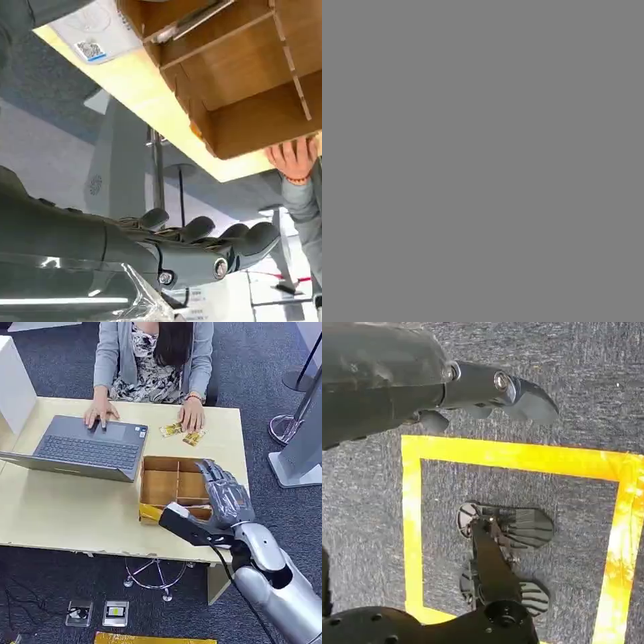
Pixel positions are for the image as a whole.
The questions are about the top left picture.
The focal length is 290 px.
Point 295,210 sits 76.9 cm from the camera.
Taking depth into account, point 222,116 and point 93,34 are 14.4 cm apart.
Taking depth into account, point 126,191 and point 75,101 are 52.9 cm apart.
Of point 222,116 and point 86,132, the more remote from the camera is point 86,132.
